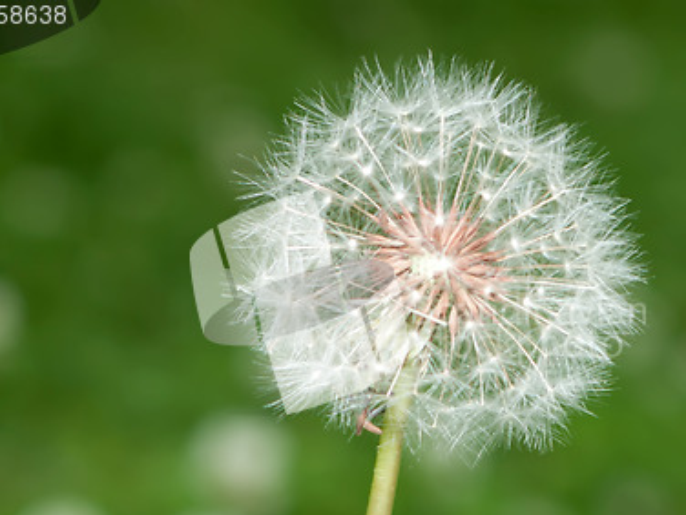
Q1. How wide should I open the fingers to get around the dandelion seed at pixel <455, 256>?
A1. 4.3 cm

